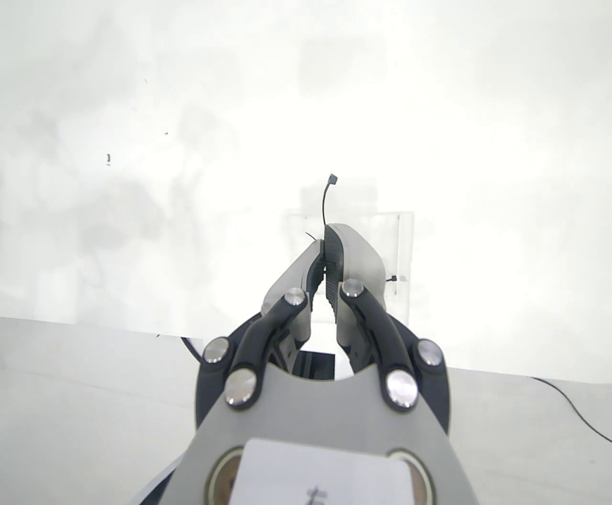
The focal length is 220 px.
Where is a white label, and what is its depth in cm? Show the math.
Position in the image: (275, 472)
Opposite edges: (238, 471), (409, 471)
Apparent size = 409 − 238 = 171 px
True size ≈ 3.6 cm
Depth = focal length × true size ÷ apparent size = 220 × 3.6 ÷ 171 = 4.6 cm
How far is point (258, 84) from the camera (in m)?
0.18
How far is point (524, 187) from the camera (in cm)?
16.6
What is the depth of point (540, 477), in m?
1.00
